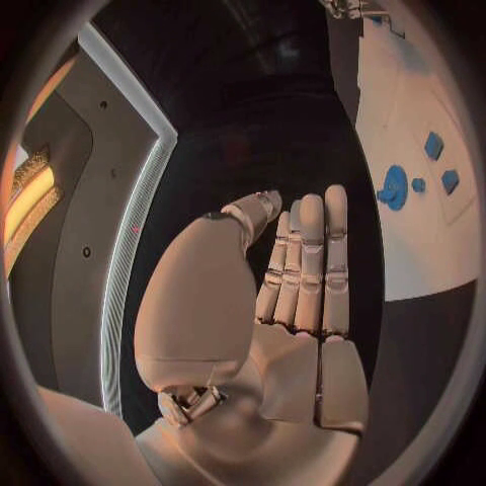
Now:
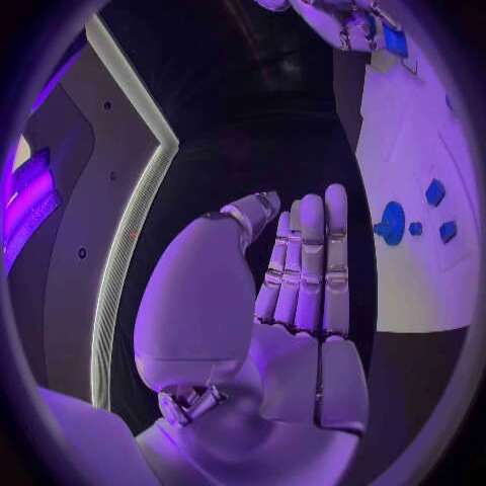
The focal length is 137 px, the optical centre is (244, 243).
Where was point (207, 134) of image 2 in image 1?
[205, 123]
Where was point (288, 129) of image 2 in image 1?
[286, 112]
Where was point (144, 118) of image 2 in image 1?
[141, 114]
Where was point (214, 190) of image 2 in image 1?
[215, 178]
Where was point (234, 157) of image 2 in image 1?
[234, 143]
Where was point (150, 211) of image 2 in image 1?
[152, 204]
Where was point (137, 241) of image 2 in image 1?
[140, 235]
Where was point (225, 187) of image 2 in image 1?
[226, 174]
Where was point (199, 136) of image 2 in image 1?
[198, 126]
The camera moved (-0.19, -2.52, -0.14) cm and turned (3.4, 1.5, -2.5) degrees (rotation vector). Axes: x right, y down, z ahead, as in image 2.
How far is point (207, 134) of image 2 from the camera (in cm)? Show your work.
Same point in image 1: (205, 123)
Lens distortion: too large to triangulate
Depth by eye ≈ 123.2 cm
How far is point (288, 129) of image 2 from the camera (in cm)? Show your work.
Same point in image 1: (286, 112)
Lens distortion: too large to triangulate
Depth by eye ≈ 81.8 cm
